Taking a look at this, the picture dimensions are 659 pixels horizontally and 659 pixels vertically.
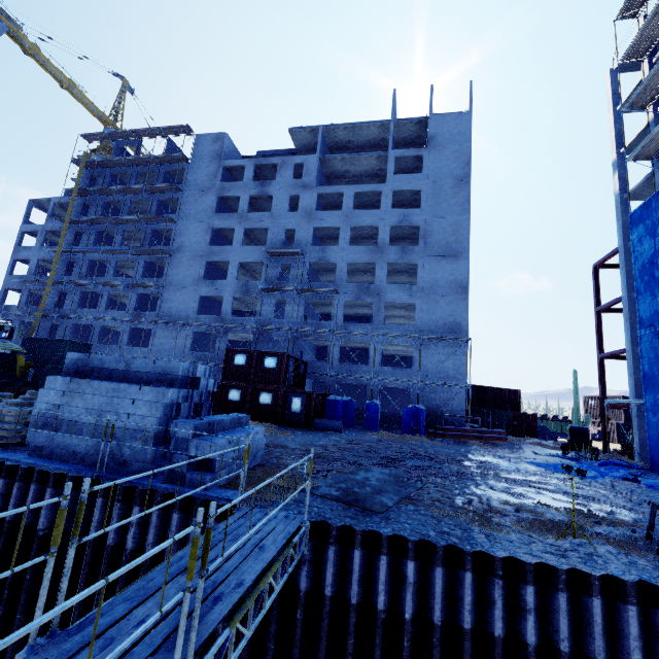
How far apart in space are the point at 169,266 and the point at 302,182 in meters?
17.8

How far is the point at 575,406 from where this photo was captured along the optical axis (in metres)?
25.8

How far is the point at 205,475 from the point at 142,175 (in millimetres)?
47924

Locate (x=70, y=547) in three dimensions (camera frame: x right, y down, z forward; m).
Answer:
(-2.59, 2.18, 3.30)

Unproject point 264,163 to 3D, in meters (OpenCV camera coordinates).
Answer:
(-7.54, -19.18, 38.00)

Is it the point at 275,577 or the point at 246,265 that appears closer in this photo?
the point at 275,577

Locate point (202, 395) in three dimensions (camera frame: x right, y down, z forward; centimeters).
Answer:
(-397, 208, 1030)

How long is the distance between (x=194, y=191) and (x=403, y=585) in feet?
141

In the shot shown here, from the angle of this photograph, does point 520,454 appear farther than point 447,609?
Yes

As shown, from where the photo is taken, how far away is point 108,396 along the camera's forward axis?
8.95 meters

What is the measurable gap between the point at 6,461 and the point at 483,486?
45.7ft

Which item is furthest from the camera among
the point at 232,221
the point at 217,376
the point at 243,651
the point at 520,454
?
the point at 232,221

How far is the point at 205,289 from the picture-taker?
118 ft

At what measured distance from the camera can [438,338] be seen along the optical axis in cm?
2930

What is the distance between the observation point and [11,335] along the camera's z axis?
15.4 m

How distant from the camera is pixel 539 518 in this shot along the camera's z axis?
27.2 ft

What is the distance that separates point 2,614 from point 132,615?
7.60 m

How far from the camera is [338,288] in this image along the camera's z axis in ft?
108

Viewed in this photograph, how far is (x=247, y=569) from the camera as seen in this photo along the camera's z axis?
15.1ft

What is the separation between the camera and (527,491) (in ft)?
36.1

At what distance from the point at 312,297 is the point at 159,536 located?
2732cm

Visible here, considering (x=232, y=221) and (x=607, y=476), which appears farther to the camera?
(x=232, y=221)

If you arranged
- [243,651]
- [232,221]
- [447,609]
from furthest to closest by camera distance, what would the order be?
[232,221]
[243,651]
[447,609]
